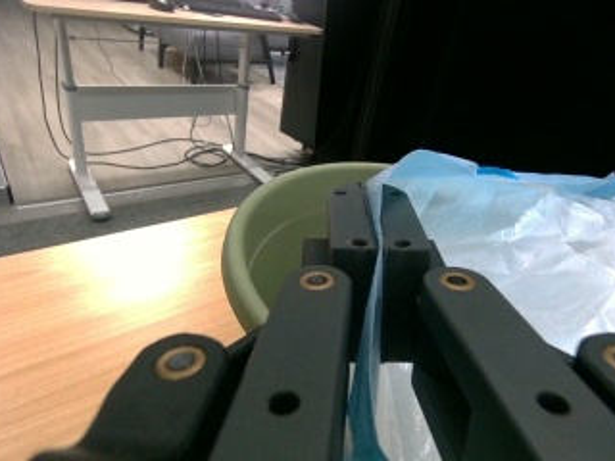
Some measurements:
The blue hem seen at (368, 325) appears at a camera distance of 8.5 centimeters.
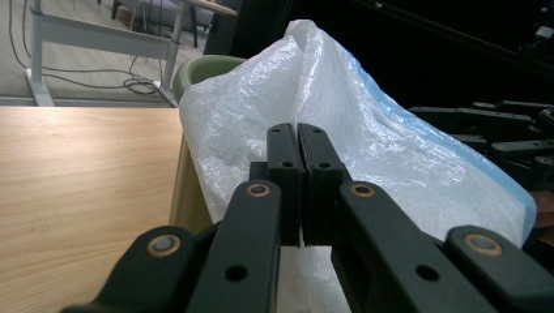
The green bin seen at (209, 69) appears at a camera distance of 22.4 centimeters.
